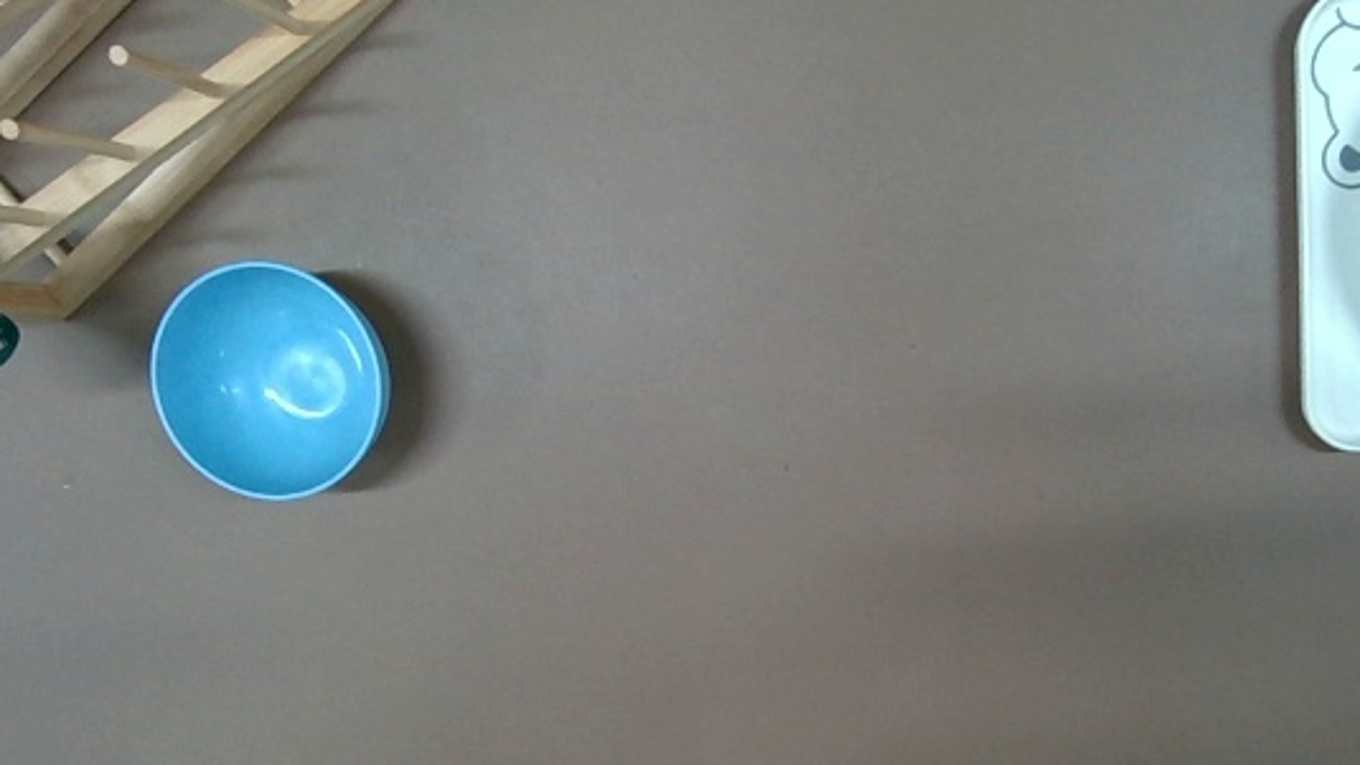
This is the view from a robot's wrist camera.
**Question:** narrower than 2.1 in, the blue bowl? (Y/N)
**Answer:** N

